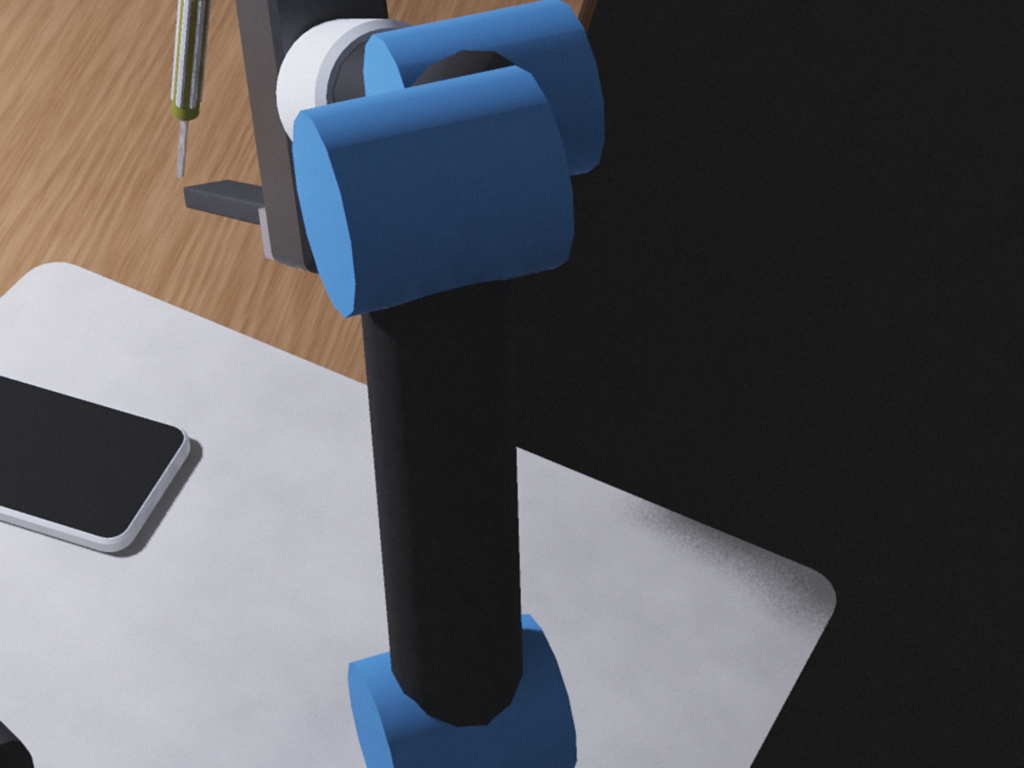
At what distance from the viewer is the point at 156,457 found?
0.87m

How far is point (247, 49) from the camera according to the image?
744mm

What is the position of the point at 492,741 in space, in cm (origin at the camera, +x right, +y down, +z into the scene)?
(-0.6, 11.2, 64.0)

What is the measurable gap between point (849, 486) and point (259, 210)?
3.490 ft

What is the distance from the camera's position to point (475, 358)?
1.811 feet

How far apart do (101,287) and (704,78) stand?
1305mm

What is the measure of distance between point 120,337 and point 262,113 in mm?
225

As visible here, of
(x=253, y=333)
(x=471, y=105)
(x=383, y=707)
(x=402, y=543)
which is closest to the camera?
(x=471, y=105)

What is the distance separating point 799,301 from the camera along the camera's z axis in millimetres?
1934

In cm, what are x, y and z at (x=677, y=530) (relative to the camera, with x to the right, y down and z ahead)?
(7.0, 6.2, 86.5)

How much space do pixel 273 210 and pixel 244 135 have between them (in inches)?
11.71

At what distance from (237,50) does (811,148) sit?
43.38 inches

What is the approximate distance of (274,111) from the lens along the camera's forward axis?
2.403 ft

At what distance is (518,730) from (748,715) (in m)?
0.18

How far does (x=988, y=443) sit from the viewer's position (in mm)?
1812

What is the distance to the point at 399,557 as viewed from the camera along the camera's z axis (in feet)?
1.97

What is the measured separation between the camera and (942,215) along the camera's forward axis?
202.6 cm

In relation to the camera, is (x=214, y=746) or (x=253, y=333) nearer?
(x=214, y=746)

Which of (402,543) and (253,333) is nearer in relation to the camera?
(402,543)

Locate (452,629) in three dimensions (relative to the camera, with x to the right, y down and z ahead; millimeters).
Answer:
(-18, 73, 610)

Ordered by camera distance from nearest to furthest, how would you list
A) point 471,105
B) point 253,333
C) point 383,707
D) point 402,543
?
point 471,105 → point 402,543 → point 383,707 → point 253,333

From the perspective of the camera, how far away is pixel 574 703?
801mm
